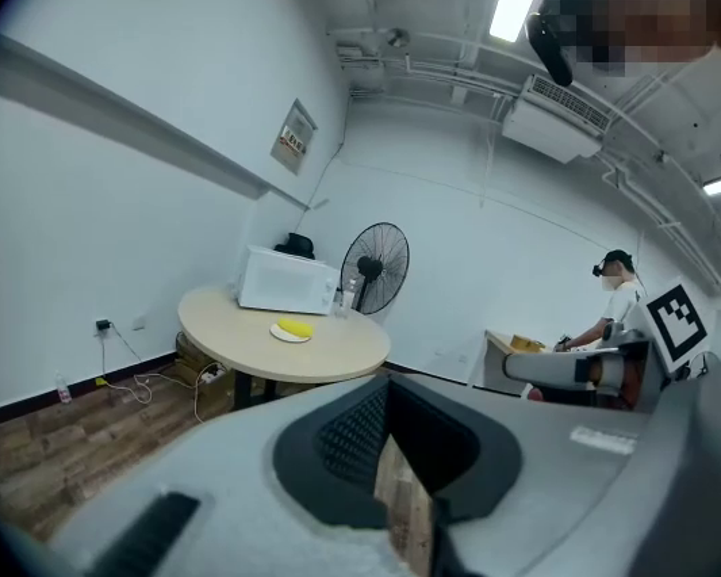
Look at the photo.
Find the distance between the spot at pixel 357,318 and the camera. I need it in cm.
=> 123.0 cm.
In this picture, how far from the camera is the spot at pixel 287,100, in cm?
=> 123.9 cm.
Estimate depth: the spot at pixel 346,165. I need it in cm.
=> 216.4 cm.
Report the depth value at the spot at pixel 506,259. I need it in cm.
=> 185.3 cm.
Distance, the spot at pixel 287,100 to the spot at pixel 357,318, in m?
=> 1.770 m.
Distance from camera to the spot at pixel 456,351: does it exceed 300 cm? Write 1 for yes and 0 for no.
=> 0
